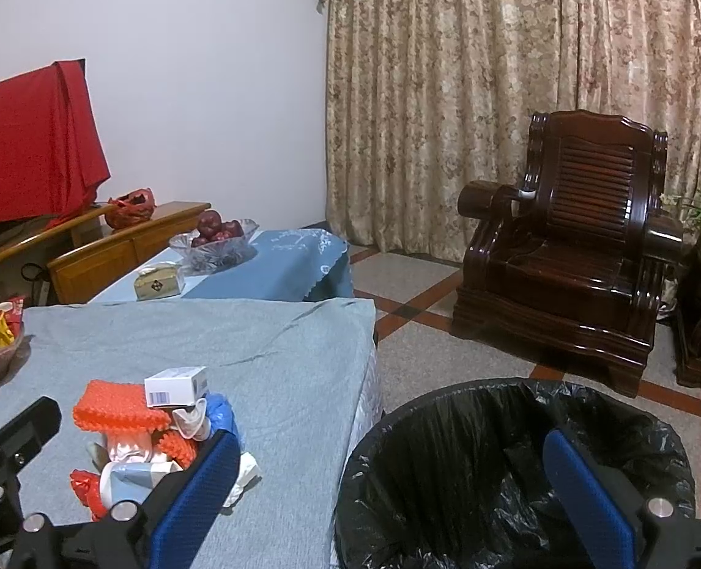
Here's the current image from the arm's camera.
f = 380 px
camera-to-spot at pixel [448, 62] distance:
194 centimeters.
the spot at pixel [279, 361] vs the spot at pixel [207, 165] closest:
The spot at pixel [279, 361].
nearest to cam (the spot at pixel [197, 87]|the spot at pixel [254, 181]):
The spot at pixel [197, 87].
the spot at pixel [639, 467] camera distance:
26 centimeters.
real distance the spot at pixel [207, 165] to the spot at pixel [684, 311]:
265 centimeters.
